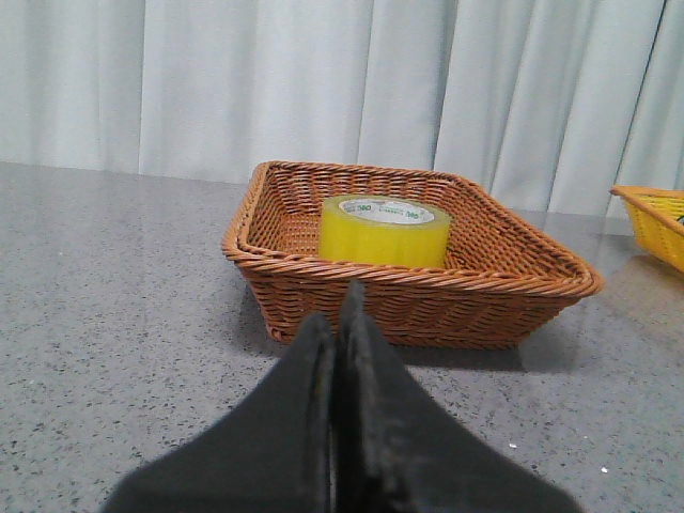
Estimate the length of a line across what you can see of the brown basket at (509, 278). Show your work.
Real span ≈ 23.8 cm
Edge pixels: (222, 249), (584, 262)
Span in pixels = √((584 - 222)² + (262 - 249)²) = 362 px
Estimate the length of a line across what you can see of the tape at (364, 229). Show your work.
Real span ≈ 10.4 cm
Edge pixels: (321, 225), (448, 235)
Span in pixels = √((448 - 321)² + (235 - 225)²) = 127 px
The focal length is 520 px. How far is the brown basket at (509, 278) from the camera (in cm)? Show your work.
Depth = focal length · real span / span in pixels = 520 · 23.8 / 362 = 34.2 cm
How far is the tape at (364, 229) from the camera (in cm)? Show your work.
Depth = focal length · real span / span in pixels = 520 · 10.4 / 127 = 42.6 cm
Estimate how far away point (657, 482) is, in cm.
25.4
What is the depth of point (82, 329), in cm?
34.0
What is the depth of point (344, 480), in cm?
8.5
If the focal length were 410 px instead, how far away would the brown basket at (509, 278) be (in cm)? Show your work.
Depth = focal length · real span / span in pixels = 410 · 23.8 / 362 = 27.0 cm
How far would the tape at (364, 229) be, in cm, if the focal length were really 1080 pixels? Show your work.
Depth = focal length · real span / span in pixels = 1080 · 10.4 / 127 = 88.4 cm
